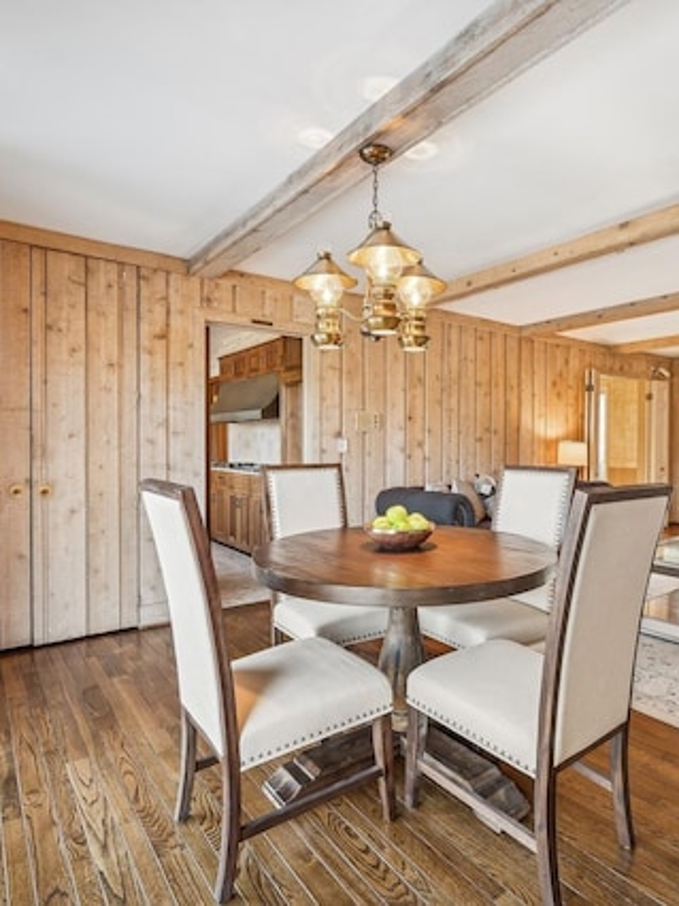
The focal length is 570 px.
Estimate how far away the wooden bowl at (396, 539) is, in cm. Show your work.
Opposite edges: (367, 533), (434, 532)
Actual size ≈ 25.1 cm
Size in the image = √((434 − 367)² + (533 − 532)²) = 67 px
Depth = focal length × actual size / size in the image = 570 × 25.1 / 67 = 213.5 cm
